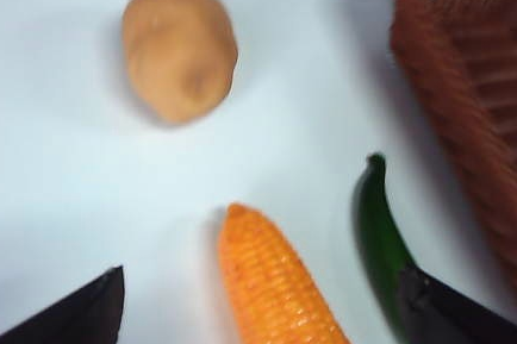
Reading the photo as a north-up map, which of the corn located at (296, 339) or the potato located at (180, 47) would you reach first when walking in from its northern edge?
=> the potato
Which direction, left or right as seen in the image, should the corn located at (296, 339) be nudged to get it closer to the potato located at (180, 47)?
=> left
Would choosing the potato located at (180, 47) be an error if the request was for whichever of the potato located at (180, 47) and the corn located at (296, 339) is further left in the image?
=> no
